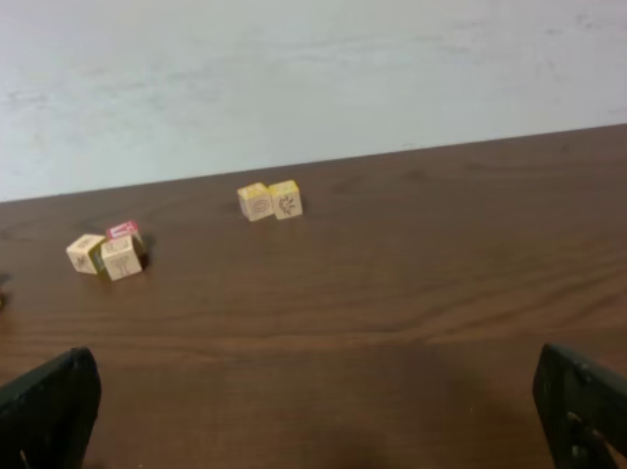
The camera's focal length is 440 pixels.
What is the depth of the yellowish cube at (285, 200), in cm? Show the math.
Physical span: about 3.7 cm
Endpoints: (282, 183), (289, 216)
Span in the image = sqrt((289 - 282)^2 + (216 - 183)^2) = 34 px
Distance from the camera = focal length * physical span / span in the image = 440 * 3.7 / 34 = 47.9 cm
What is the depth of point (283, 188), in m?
0.478
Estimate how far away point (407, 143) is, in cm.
58.5
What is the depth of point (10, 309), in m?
0.417
